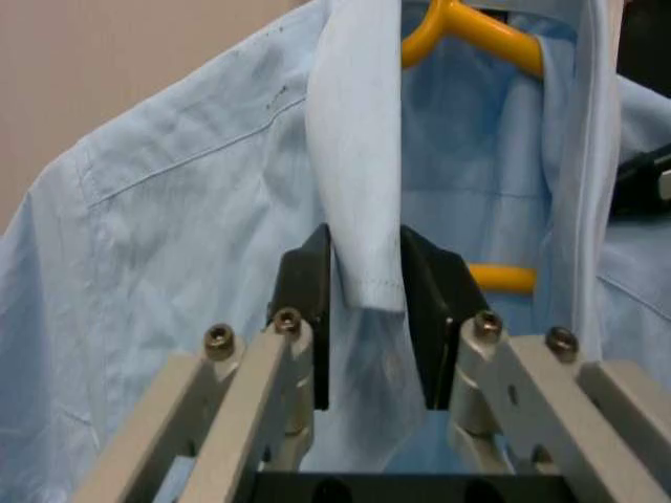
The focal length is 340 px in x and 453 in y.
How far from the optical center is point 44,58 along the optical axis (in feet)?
1.380

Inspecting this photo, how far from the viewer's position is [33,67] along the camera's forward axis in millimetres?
413

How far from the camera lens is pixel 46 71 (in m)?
0.422

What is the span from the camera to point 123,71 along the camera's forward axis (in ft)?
1.598
